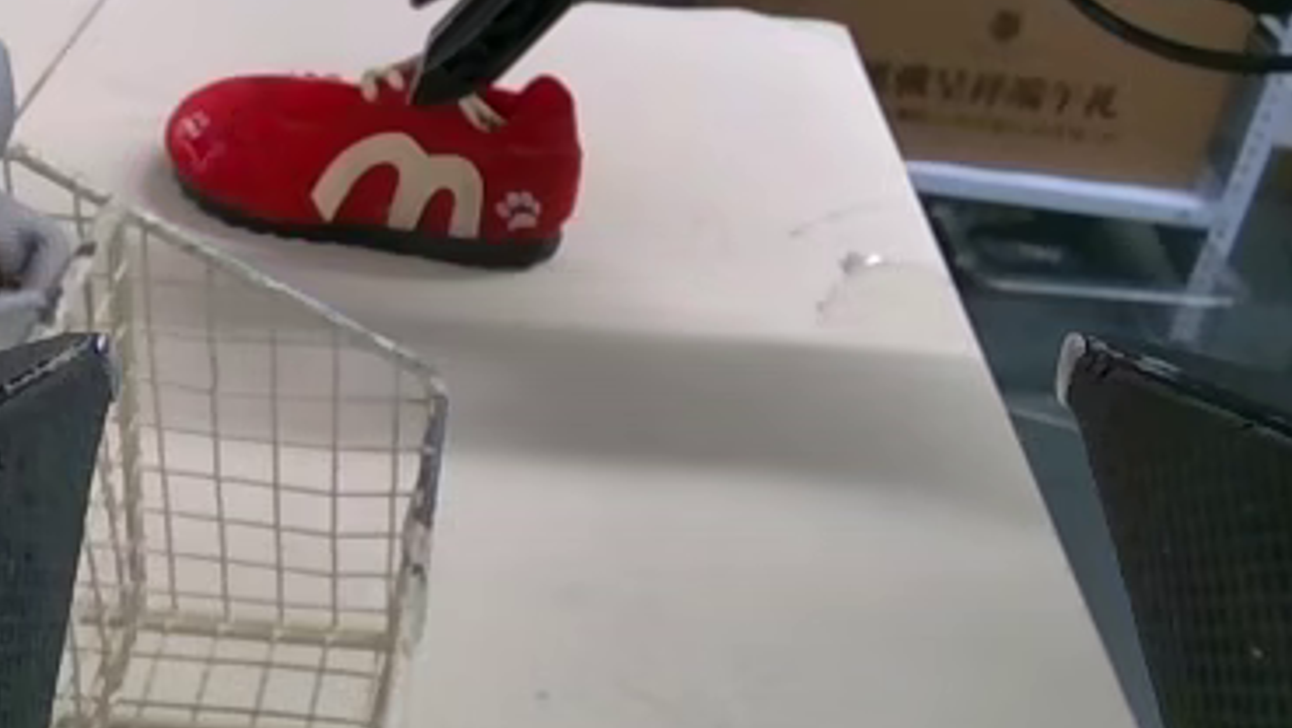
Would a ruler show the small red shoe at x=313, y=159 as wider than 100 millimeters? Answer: no
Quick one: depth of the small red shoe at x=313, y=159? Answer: 47.5 centimeters
